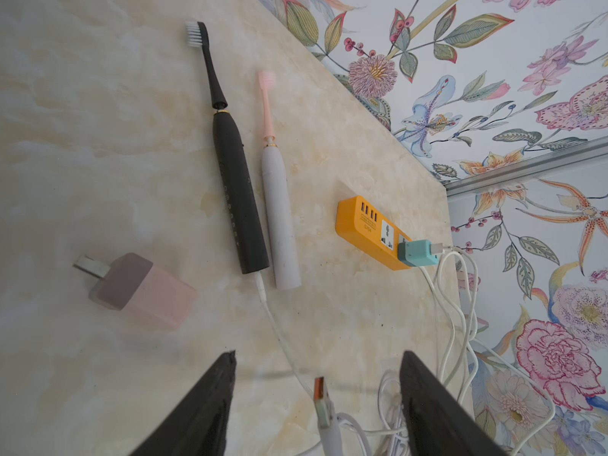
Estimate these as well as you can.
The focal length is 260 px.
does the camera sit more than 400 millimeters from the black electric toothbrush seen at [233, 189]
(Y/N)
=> N.
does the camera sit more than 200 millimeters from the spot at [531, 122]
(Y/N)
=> Y.
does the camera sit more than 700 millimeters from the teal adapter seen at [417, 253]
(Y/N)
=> N.
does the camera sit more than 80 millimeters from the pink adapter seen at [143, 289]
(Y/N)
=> Y.
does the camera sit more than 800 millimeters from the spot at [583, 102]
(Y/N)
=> N.
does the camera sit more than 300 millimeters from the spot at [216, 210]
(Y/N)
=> N.
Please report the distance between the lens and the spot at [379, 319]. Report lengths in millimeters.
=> Around 363 millimeters.
